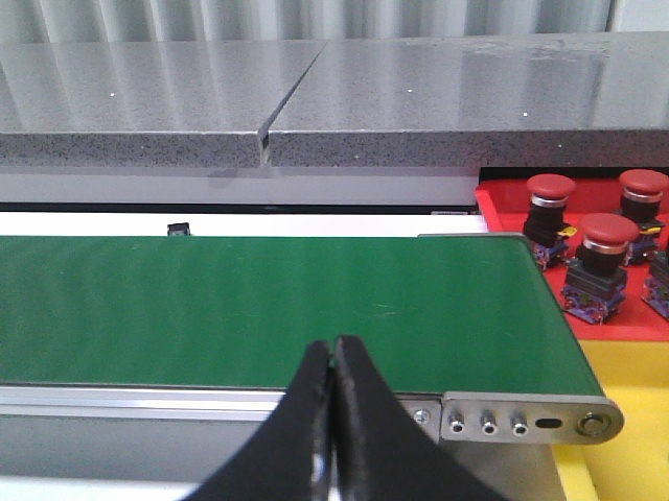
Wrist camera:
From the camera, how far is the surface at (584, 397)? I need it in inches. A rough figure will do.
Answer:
Maybe 9 inches.
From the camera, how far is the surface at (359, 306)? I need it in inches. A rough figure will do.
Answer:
Maybe 12 inches.
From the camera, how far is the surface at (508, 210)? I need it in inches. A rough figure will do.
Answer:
Maybe 21 inches.
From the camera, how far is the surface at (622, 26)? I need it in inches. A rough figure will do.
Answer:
Maybe 37 inches.
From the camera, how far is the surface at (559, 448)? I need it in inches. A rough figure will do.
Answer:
Maybe 10 inches.
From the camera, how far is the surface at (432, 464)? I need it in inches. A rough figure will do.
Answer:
Maybe 3 inches.
